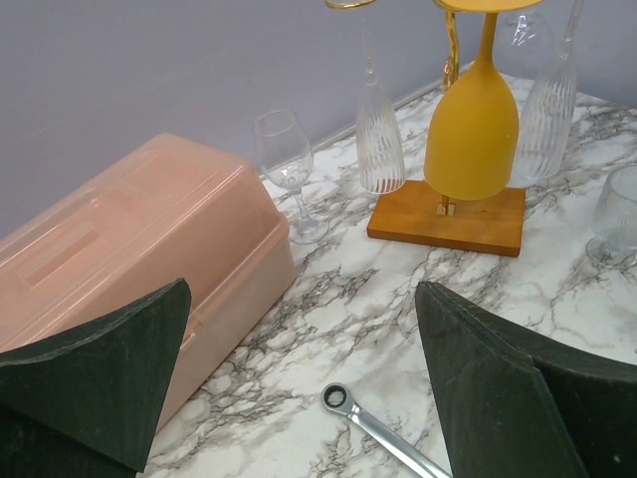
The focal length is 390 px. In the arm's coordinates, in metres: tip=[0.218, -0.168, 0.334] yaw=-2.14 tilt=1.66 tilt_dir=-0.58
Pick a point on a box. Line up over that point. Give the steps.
Box: at (184, 209)
Spot straight below the gripper: below the image
Error right in the image ≈ -0.159 m
Error up in the image ≈ 0.213 m
Image right, in the arm's axes = (cos(yaw), sin(yaw)) = (cos(-2.14), sin(-2.14)) = (-0.539, -0.842)
Image up, in the arm's axes = (-sin(yaw), cos(yaw)) = (0.842, -0.539)
Move = error right · image right + error up · image up = -0.159 · (-0.539, -0.842) + 0.213 · (0.842, -0.539) = (0.265, 0.019) m
Goal = tip + move = (0.218, -0.168) + (0.265, 0.019) = (0.483, -0.149) m
Length of the move = √(0.265² + 0.019²) = 0.266 m
Lined up to begin with (within 0.02 m)? 0.266 ≥ 0.02, so no
